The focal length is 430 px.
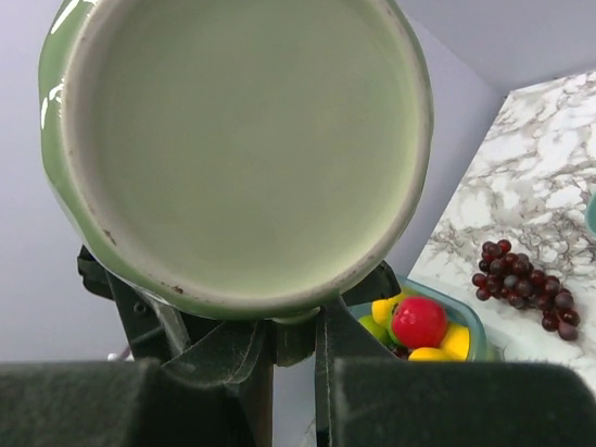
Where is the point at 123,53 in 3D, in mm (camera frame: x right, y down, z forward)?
(-37, -36, 92)

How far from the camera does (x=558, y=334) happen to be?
0.510 meters

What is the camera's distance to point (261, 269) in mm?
105

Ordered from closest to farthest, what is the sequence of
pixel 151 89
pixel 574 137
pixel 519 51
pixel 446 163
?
1. pixel 151 89
2. pixel 574 137
3. pixel 519 51
4. pixel 446 163

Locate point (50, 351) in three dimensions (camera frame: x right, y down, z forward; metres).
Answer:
(-0.418, 0.216, 0.727)

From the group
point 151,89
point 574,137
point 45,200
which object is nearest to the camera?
point 151,89

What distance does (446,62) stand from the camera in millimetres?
881

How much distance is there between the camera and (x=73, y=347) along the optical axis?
2.414 ft

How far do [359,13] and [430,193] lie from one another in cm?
83.1

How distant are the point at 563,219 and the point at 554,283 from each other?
0.434ft

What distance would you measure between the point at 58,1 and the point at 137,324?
2.230ft

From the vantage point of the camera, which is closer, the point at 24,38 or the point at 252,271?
the point at 252,271

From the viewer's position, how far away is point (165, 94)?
3.80 inches

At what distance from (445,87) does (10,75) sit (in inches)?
31.01

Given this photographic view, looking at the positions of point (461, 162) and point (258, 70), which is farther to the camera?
point (461, 162)

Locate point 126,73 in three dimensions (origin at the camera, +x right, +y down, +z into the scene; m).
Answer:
(-0.037, -0.032, 0.094)

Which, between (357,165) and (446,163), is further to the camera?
(446,163)

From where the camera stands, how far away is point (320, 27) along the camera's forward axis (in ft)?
0.330

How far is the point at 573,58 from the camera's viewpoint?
717 mm

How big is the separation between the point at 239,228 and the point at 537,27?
31.60 inches

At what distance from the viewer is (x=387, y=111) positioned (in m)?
0.107

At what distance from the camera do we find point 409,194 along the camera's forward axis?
110mm

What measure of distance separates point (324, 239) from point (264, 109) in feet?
0.114
